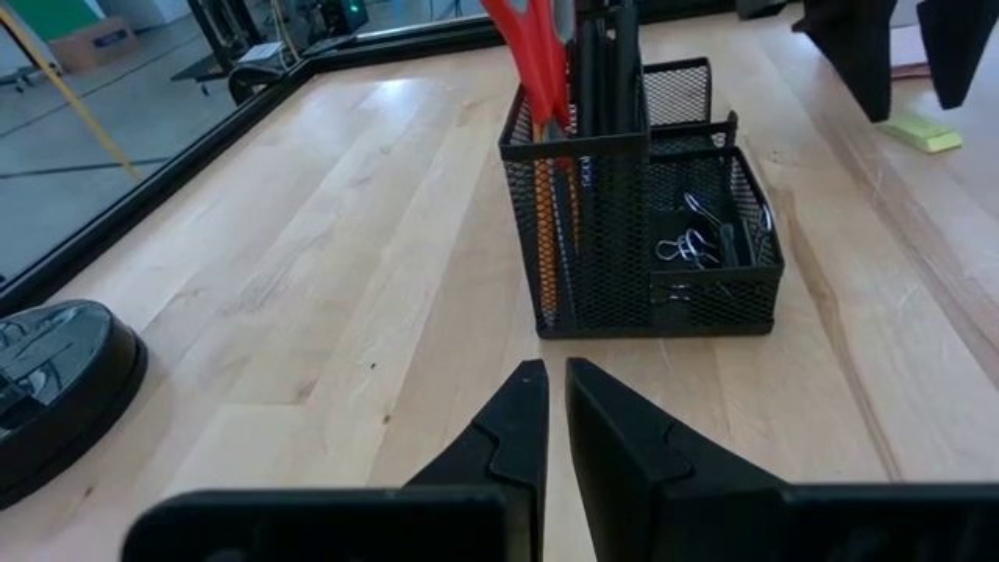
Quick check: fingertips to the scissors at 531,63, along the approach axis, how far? 14.7 centimeters
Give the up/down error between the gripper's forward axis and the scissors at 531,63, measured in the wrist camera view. up 7.2 centimeters
